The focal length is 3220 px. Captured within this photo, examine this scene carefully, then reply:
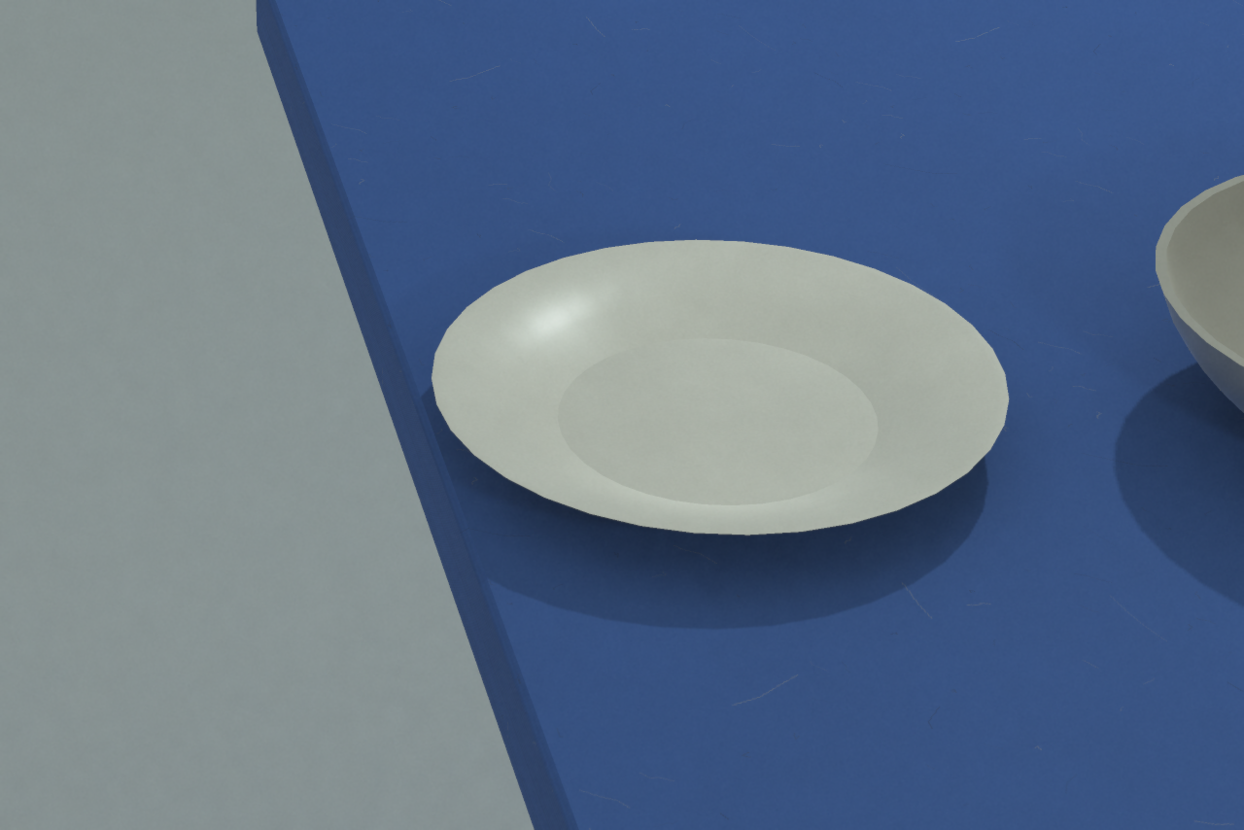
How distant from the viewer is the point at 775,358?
89.7 cm

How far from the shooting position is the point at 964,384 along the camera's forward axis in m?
0.867

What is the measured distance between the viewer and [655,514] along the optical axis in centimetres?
80.7

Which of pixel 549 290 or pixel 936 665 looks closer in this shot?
pixel 936 665

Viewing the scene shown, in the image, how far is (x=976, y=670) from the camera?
30.68 inches

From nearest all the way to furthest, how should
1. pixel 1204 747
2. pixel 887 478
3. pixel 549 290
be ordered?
pixel 1204 747 < pixel 887 478 < pixel 549 290

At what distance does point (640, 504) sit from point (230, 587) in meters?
1.121

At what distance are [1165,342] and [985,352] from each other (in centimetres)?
7.0

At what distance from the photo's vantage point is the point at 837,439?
33.89 inches

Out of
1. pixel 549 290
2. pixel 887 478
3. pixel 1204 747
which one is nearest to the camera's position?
pixel 1204 747

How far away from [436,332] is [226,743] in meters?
0.906

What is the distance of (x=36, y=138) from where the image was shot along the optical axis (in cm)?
240.5

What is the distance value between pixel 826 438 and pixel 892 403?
0.079ft

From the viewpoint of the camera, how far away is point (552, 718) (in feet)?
2.485

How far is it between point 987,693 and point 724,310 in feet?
0.588

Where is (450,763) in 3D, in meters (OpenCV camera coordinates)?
(-0.094, 0.192, 1.768)

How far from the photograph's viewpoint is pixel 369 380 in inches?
83.36

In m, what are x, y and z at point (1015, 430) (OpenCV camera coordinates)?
(0.107, 0.004, 0.875)

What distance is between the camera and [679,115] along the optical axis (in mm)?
1036

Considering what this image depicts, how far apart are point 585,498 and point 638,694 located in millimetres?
65

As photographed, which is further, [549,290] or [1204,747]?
[549,290]

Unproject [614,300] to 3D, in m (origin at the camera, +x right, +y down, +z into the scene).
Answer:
(-0.002, -0.032, 0.907)
